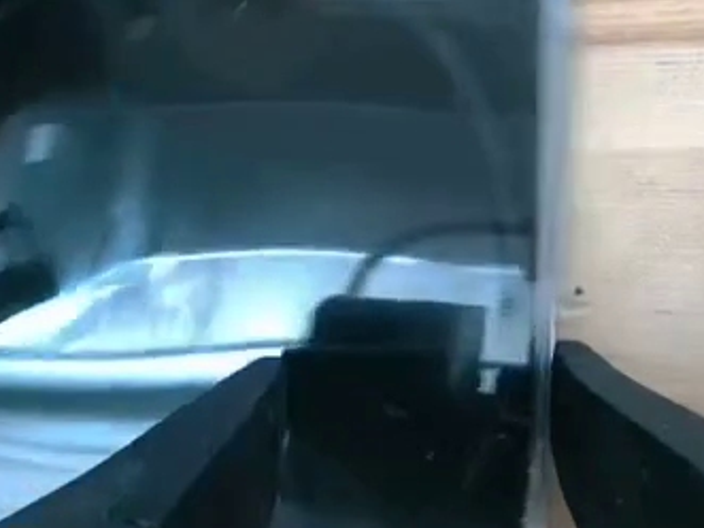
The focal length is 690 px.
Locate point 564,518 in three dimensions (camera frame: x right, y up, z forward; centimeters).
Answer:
(3.8, -4.5, 12.1)

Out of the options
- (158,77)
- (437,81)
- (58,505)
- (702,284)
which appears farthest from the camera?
(158,77)

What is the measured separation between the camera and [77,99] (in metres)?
0.163

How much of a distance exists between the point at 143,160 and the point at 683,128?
111 millimetres

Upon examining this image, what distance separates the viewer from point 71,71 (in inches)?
6.46

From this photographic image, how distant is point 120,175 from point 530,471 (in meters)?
0.109

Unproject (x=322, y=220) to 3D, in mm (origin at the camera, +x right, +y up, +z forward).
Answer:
(-6, 9, 139)

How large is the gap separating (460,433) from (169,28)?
10.7 centimetres

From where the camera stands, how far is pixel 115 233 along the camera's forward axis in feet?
0.520

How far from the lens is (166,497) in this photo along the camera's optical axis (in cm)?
6.2

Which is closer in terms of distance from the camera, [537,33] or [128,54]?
[537,33]

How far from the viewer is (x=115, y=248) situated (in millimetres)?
159

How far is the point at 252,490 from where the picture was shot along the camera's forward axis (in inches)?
3.29

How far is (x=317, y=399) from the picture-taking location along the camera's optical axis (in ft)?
0.452

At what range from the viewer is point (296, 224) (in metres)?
0.141

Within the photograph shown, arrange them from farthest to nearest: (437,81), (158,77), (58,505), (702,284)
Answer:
(158,77)
(437,81)
(702,284)
(58,505)

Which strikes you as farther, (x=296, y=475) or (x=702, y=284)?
(x=296, y=475)

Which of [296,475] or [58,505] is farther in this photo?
[296,475]

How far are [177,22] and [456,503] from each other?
0.117 meters

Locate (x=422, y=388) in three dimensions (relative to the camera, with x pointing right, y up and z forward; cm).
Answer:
(1.3, -2.4, 13.1)

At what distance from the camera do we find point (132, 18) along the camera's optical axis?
157 mm

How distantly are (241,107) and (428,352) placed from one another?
0.065 meters
